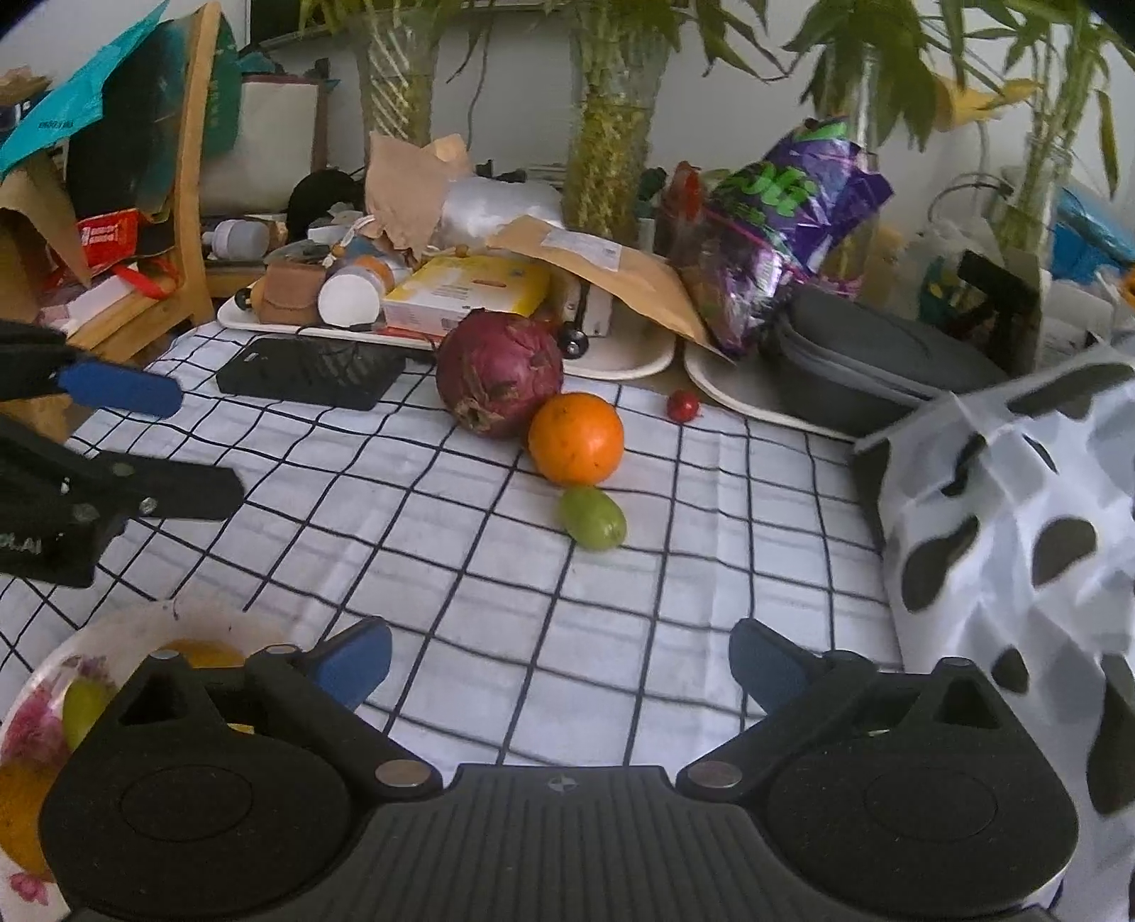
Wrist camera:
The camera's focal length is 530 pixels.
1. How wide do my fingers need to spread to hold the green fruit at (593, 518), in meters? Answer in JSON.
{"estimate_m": 0.028}
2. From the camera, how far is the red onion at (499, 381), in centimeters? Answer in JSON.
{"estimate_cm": 28.3}
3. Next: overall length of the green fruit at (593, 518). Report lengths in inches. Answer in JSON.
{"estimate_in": 1.6}
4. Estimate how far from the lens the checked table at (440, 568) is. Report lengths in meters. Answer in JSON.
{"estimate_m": 0.253}
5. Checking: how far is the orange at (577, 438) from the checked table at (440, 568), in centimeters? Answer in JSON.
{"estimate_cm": 9.4}
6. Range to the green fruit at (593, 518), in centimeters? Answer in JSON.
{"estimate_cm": 25.9}
